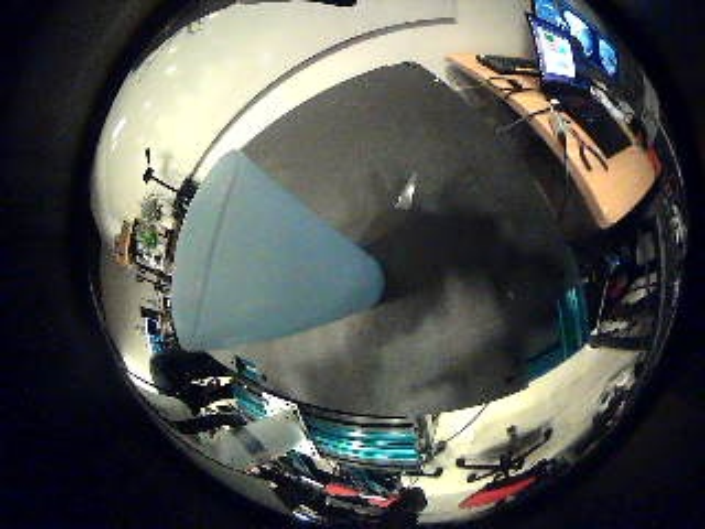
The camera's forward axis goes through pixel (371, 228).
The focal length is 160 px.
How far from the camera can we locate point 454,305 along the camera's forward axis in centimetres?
15.9

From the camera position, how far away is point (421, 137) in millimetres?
267

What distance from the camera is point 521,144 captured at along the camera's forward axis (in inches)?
13.82

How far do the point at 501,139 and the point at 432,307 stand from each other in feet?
0.883

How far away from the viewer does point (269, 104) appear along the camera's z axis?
0.524 meters

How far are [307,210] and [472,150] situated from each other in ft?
0.811

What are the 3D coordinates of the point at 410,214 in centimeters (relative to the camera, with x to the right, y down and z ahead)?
(2.9, -1.1, 21.6)

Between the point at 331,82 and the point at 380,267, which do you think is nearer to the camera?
the point at 380,267

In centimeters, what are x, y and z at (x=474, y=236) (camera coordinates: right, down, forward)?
(10.0, 1.5, 18.1)

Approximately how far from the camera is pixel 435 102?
30.2 cm

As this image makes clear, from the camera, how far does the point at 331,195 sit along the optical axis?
0.273m

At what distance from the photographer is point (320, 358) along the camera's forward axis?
0.172m

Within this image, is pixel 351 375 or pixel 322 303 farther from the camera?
pixel 351 375

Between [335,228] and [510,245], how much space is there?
0.758ft

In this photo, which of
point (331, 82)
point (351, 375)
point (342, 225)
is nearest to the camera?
point (351, 375)

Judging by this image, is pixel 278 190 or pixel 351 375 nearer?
pixel 278 190

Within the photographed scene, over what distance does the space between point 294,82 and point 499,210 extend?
2.639 ft

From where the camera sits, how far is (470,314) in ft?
0.496

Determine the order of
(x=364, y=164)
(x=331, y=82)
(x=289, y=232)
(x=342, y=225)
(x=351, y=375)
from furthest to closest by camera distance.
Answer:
(x=331, y=82)
(x=364, y=164)
(x=342, y=225)
(x=351, y=375)
(x=289, y=232)

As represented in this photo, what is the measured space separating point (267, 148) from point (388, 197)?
53.8 centimetres

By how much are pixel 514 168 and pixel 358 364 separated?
329 mm

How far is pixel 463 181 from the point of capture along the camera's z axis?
8.36 inches

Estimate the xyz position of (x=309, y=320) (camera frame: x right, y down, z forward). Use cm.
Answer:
(-3.9, 4.8, 7.1)
